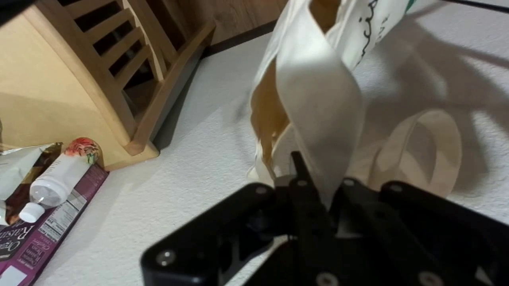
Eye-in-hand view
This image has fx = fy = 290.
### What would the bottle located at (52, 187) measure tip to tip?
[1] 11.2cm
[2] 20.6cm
2

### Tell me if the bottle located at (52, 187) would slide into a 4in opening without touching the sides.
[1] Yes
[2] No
1

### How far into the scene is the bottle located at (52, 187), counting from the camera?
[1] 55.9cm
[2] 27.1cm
1

